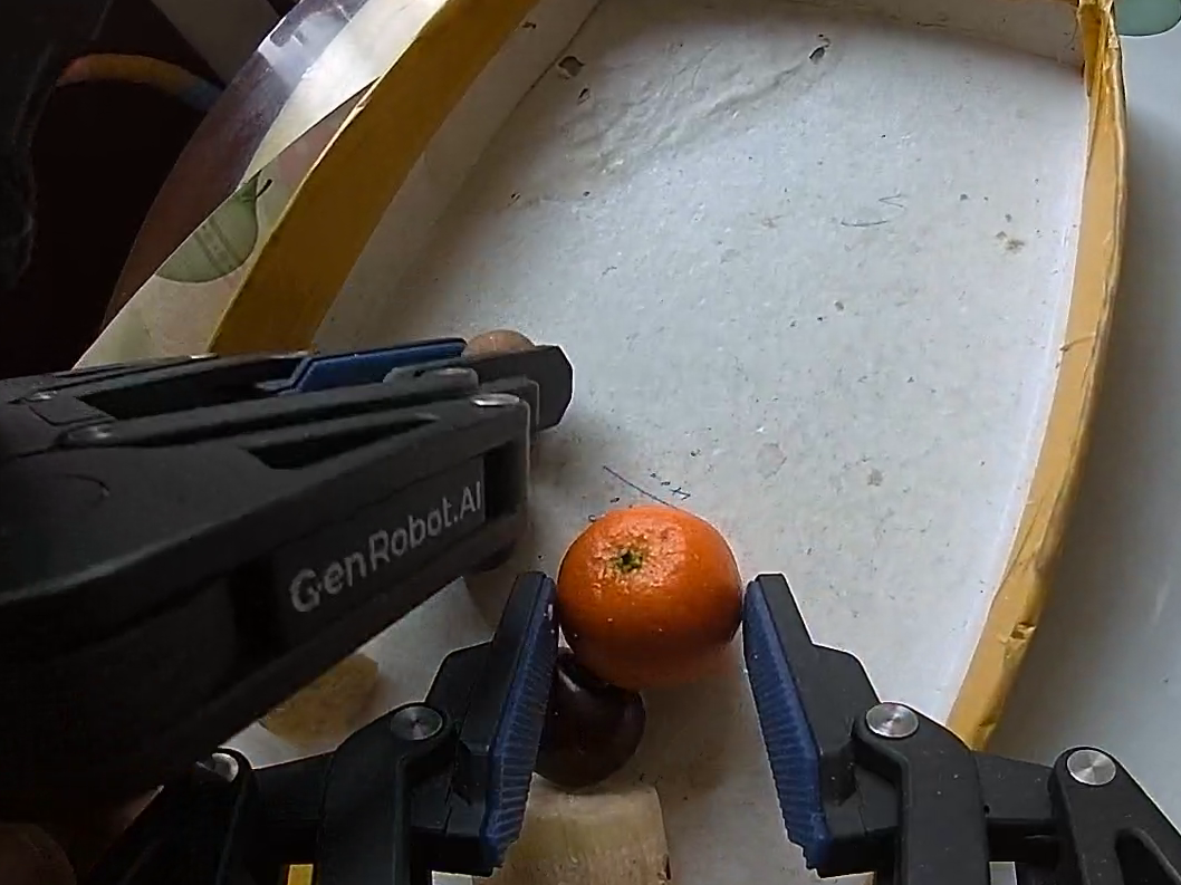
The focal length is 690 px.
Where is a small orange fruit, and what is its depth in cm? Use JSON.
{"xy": [645, 586], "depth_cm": 11.5}
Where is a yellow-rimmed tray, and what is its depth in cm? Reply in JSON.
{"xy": [794, 163], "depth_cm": 18.0}
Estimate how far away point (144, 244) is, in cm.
34.7
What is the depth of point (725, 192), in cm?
18.2
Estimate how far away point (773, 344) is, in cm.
16.1
